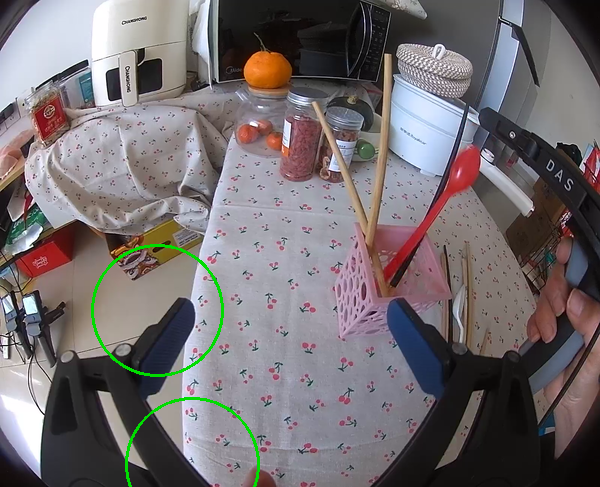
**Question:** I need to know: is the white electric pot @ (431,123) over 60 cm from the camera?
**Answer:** no

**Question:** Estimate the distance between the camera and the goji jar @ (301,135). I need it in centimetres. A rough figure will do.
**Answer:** 31 cm

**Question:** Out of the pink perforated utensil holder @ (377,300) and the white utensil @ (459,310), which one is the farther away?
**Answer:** the white utensil

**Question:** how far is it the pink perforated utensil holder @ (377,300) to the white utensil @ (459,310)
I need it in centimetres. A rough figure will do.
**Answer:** 19 cm

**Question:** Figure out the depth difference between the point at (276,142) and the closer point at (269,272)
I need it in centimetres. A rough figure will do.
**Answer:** 13 cm

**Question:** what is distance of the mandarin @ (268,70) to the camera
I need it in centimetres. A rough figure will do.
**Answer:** 30 cm

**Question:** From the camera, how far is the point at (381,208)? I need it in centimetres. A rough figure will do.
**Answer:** 35 cm

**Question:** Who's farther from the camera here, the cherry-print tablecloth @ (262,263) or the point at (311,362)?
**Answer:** the cherry-print tablecloth @ (262,263)

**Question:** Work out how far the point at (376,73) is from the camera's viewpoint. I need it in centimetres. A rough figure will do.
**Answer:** 50 cm

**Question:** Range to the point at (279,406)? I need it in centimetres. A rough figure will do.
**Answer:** 17 cm

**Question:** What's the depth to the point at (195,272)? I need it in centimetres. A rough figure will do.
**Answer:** 60 cm

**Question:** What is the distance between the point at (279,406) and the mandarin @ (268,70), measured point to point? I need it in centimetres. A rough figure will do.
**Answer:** 44 cm

